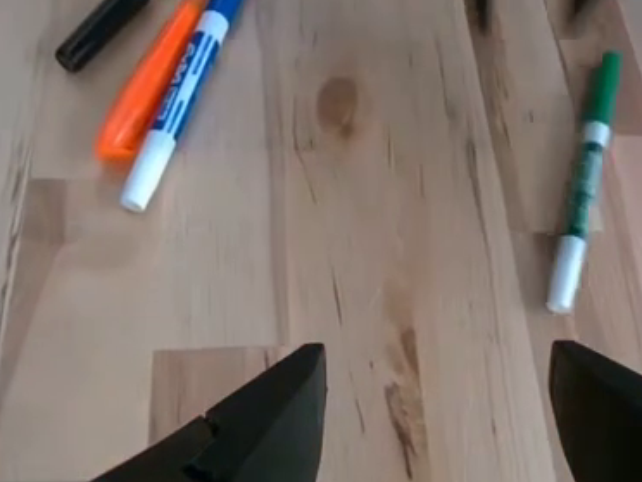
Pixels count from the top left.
Determine whether the orange marker at pixel <149, 76> is located at a distance greater than 40 cm from the camera. Format: JSON
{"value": false}
What is the depth value of the black marker at pixel <119, 7>? Measure in cm. Format: JSON
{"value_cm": 23.4}
What's the depth to the blue marker at pixel <188, 83>? Measure in cm. Format: JSON
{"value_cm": 22.2}
